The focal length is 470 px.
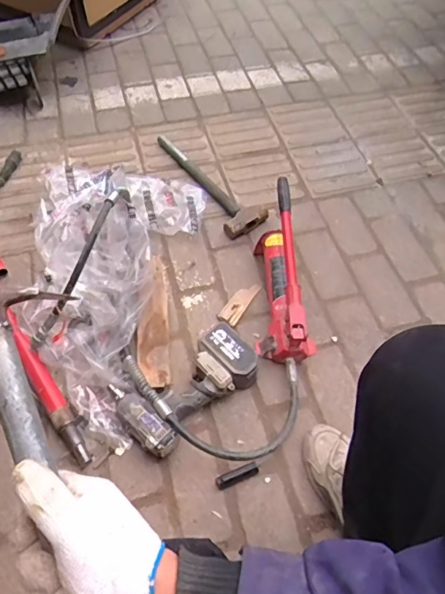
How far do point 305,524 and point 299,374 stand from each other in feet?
0.858

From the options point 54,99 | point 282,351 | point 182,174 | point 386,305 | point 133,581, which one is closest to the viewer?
point 133,581

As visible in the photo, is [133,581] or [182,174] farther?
[182,174]

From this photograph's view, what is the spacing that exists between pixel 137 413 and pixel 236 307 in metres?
0.310

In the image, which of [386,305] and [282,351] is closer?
[282,351]

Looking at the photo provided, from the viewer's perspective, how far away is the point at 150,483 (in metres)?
0.828

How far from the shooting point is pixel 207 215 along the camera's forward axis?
3.817 feet

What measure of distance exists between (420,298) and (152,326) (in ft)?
1.923

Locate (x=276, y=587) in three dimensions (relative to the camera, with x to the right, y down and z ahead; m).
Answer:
(0.038, 0.204, 0.341)

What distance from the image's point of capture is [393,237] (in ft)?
3.702

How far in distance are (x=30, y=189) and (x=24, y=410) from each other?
98.5 cm

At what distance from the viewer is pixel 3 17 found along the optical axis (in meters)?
1.658

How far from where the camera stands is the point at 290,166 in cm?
127.9

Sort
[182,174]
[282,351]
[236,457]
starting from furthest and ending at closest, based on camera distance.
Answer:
[182,174], [282,351], [236,457]

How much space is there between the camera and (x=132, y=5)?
1.636m

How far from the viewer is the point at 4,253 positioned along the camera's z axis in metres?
1.077

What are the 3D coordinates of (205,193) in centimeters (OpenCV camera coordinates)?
(-4.2, -25.9, 118.2)

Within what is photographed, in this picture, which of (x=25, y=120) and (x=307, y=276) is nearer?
(x=307, y=276)

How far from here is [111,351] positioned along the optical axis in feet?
3.072

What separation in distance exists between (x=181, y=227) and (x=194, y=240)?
0.043 m

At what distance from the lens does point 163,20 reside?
1.714 metres

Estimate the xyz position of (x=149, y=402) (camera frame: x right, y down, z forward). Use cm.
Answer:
(-13.0, 18.7, 84.6)

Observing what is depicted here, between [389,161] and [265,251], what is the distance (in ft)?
1.716
